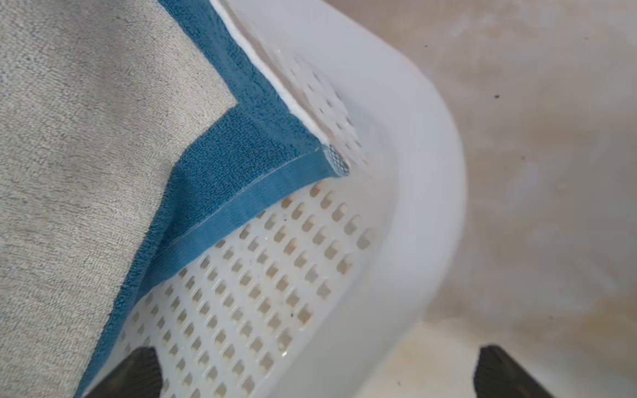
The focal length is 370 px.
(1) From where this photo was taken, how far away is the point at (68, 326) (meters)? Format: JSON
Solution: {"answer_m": 0.178}
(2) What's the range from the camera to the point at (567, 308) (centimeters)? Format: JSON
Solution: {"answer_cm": 14.5}
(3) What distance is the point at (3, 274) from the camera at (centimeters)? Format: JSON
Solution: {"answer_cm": 15.8}
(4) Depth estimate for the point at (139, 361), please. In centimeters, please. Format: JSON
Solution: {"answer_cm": 9.1}
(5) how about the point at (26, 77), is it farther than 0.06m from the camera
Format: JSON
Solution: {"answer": true}
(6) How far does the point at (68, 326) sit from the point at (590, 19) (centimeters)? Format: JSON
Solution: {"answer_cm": 27.0}
